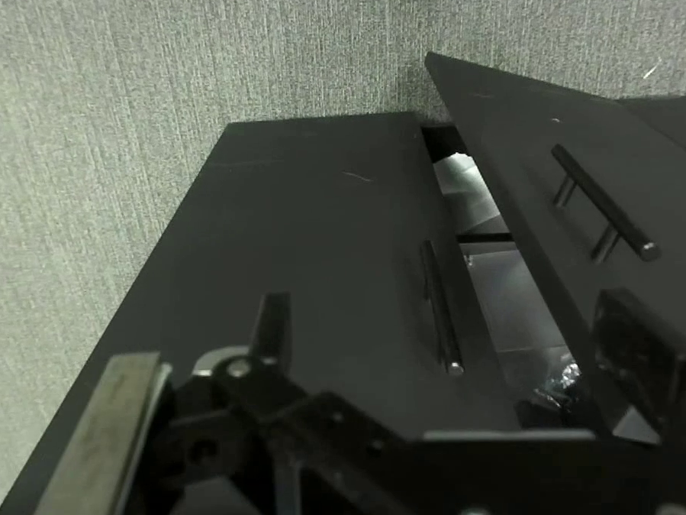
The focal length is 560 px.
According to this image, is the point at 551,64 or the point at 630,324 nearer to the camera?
the point at 630,324

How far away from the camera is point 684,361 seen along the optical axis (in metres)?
0.125

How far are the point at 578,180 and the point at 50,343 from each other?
4.349 feet

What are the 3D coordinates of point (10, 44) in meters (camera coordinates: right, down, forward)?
(-0.608, -0.389, 1.025)

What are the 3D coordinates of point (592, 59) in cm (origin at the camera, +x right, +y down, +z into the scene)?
(41.2, -32.6, 92.2)

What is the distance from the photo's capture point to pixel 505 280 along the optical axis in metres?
0.589

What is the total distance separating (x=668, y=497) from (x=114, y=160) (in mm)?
1170

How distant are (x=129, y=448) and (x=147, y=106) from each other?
105.8 centimetres

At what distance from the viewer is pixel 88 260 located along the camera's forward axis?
122.9 centimetres

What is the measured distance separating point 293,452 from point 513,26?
95.2 centimetres

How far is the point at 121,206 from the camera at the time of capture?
115.8cm

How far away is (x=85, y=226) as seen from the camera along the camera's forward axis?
3.903 feet

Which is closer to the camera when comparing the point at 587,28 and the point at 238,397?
the point at 238,397

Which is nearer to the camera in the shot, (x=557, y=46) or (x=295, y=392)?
(x=295, y=392)

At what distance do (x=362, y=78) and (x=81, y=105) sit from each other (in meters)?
0.538

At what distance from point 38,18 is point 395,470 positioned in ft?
3.812

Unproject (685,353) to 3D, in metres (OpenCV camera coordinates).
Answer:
(0.078, 0.022, 0.127)

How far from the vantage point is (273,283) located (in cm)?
49.2

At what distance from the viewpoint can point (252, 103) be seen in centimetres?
101.5

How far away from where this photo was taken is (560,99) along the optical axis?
76.5 cm

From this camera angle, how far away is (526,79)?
85.2 centimetres
